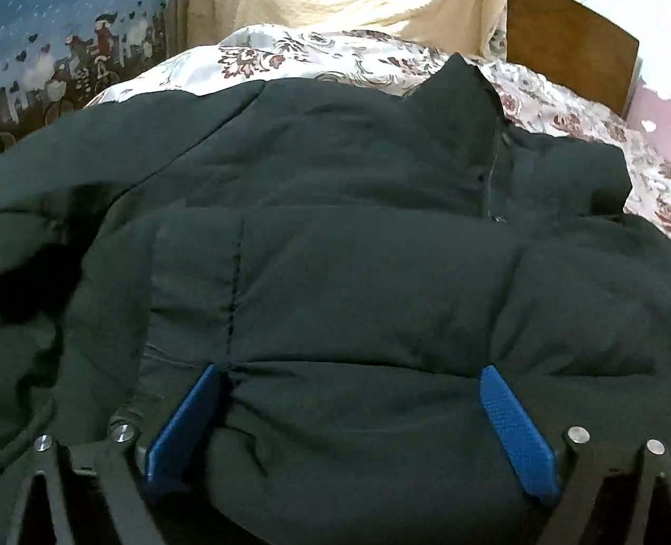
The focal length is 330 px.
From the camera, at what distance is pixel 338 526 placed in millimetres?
69

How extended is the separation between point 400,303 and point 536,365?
0.228 ft

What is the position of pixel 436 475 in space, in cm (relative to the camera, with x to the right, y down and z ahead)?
(3.1, 6.3, 8.3)

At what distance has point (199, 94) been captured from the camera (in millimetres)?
306

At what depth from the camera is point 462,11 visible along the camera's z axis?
0.887 meters

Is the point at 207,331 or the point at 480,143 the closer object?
the point at 207,331

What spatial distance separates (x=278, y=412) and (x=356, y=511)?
4.4 centimetres

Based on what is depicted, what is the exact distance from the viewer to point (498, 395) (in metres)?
0.091

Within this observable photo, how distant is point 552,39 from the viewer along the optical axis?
0.912 meters

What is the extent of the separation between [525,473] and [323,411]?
0.224ft

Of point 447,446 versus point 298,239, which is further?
point 298,239

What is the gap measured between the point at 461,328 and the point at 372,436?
0.058 metres

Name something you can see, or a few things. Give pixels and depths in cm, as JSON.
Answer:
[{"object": "floral satin cover", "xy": [584, 108], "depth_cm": 82.1}, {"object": "brown headboard", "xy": [573, 50], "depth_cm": 89.9}, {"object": "dark green quilted jacket", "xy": [373, 261], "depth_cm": 13.3}]

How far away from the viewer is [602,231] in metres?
0.192

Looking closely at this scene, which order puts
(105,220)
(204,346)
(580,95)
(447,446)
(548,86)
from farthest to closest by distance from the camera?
(580,95)
(548,86)
(105,220)
(204,346)
(447,446)

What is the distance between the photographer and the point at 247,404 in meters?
0.105

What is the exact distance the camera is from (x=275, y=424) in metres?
0.101

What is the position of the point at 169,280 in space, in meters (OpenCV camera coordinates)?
(-0.068, 0.003, 0.121)
